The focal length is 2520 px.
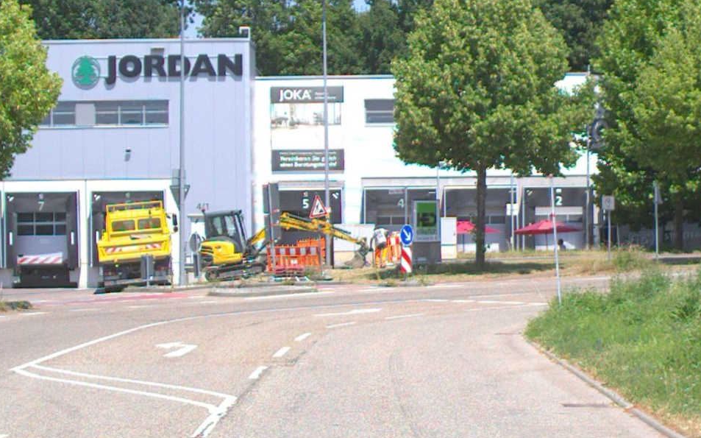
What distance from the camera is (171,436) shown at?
2001cm

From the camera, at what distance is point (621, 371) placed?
92.9ft

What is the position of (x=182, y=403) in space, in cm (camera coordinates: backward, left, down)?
(-2393, 160, 174)

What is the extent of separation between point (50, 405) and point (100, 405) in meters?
0.48

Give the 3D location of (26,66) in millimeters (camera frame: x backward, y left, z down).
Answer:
(-54453, 6975, -3265)

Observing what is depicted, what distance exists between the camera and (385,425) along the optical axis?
21.1 m

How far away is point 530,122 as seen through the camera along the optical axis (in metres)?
80.1

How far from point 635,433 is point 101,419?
4.60m

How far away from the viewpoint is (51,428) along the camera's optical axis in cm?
2070

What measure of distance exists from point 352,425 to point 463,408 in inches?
111

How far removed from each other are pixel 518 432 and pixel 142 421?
3.40 m

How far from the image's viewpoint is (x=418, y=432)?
2032 cm

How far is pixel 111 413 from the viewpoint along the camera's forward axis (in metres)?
22.6

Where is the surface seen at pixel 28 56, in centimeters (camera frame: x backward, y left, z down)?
(-5536, 705, -353)

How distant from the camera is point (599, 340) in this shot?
113ft

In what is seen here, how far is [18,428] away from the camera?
20604mm
